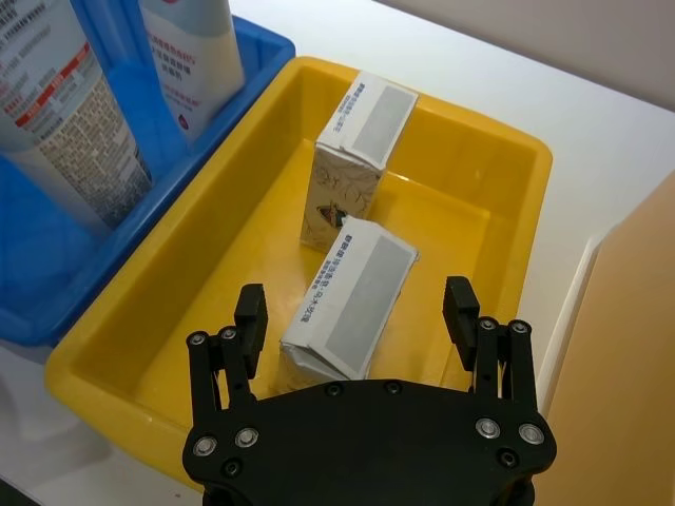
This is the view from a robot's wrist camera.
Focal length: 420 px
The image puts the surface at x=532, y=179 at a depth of 242 millimeters.
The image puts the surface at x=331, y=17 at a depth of 408 millimeters.
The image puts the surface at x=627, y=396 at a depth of 166 millimeters.
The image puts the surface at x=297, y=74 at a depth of 270 millimeters.
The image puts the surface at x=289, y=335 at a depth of 144 millimeters.
